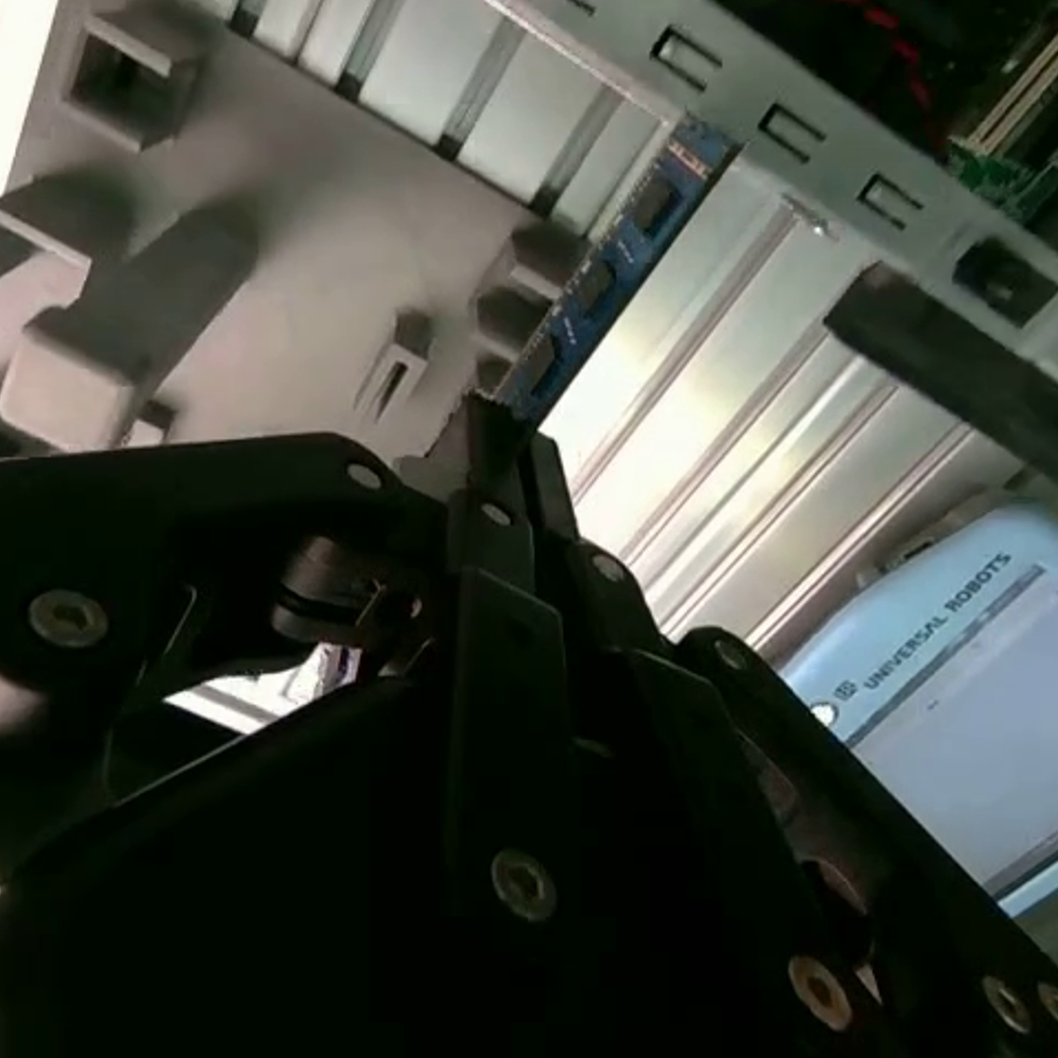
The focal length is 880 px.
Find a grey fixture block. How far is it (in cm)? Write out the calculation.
Position in the image: (133, 76)
Opposite edges: (76, 53), (191, 92)
Span in pixels = √((191 − 76)² + (92 − 53)²) = 121 px
True span ≈ 3.9 cm
Distance = focal length × true span ÷ span in pixels = 880 × 3.9 ÷ 121 = 28.4 cm
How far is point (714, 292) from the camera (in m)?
0.332
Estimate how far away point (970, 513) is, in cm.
35.0
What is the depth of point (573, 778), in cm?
7.9
